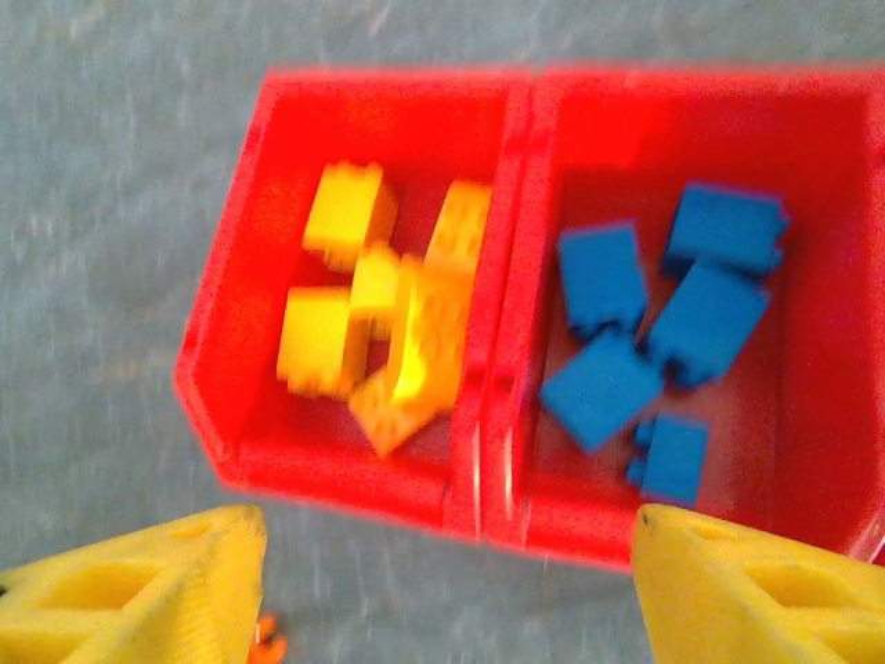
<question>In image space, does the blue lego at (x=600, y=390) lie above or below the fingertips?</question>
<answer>Above</answer>
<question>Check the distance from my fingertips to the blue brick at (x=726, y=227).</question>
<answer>Approximately 18.6 centimetres</answer>
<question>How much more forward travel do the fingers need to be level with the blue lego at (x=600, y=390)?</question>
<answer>Approximately 11.1 centimetres</answer>
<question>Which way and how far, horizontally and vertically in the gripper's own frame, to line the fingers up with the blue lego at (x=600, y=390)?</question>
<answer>5.9 centimetres right / 4.2 centimetres down</answer>
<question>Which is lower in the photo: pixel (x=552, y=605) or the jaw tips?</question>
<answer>Pixel (x=552, y=605)</answer>
